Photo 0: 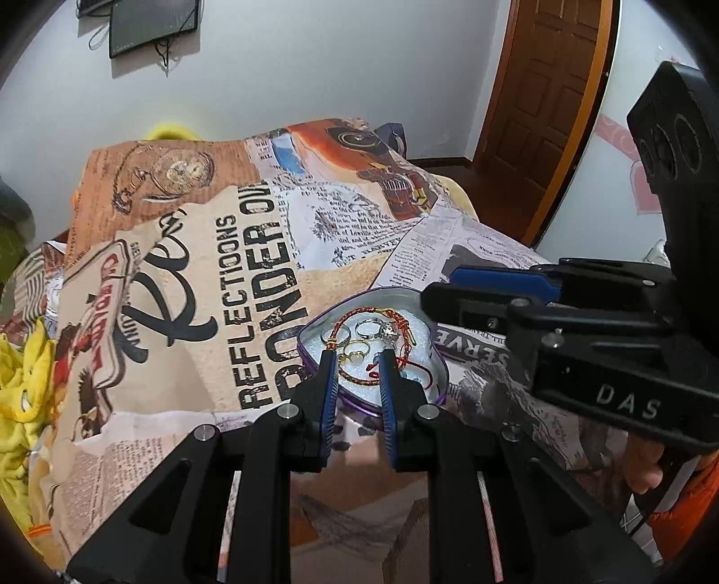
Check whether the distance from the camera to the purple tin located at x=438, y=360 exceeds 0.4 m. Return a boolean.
False
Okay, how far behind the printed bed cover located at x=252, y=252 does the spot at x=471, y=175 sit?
The distance from the camera to the spot at x=471, y=175 exceeds that to the printed bed cover located at x=252, y=252 by 1.679 m.
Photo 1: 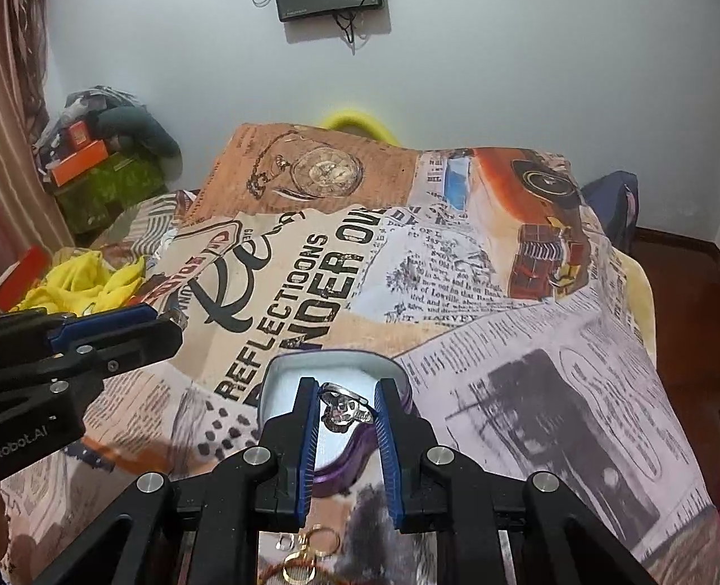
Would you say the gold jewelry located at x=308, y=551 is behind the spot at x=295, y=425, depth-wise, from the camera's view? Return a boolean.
True
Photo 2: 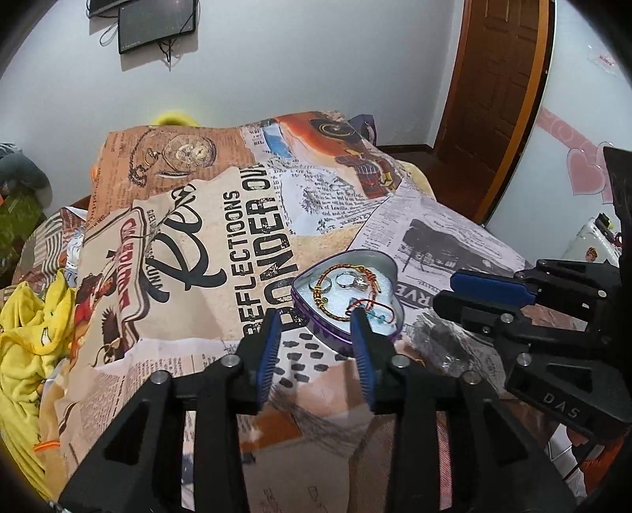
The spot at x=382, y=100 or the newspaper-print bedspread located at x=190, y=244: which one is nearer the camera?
Checking the spot at x=382, y=100 against the newspaper-print bedspread located at x=190, y=244, the one with less depth is the newspaper-print bedspread located at x=190, y=244.
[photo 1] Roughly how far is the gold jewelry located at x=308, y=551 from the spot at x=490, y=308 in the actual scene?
From the gold jewelry located at x=308, y=551 to the spot at x=490, y=308 it is 0.248 m.
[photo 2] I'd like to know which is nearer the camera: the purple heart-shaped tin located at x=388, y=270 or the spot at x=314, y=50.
Of the two, the purple heart-shaped tin located at x=388, y=270 and the spot at x=314, y=50, the one nearest the camera is the purple heart-shaped tin located at x=388, y=270.
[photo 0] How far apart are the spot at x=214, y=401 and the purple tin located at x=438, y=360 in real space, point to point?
The straight-line distance between the spot at x=214, y=401 and the purple tin located at x=438, y=360 is 0.151 m.
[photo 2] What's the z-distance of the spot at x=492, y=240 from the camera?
From the look of it, the spot at x=492, y=240 is 0.301 m from the camera.
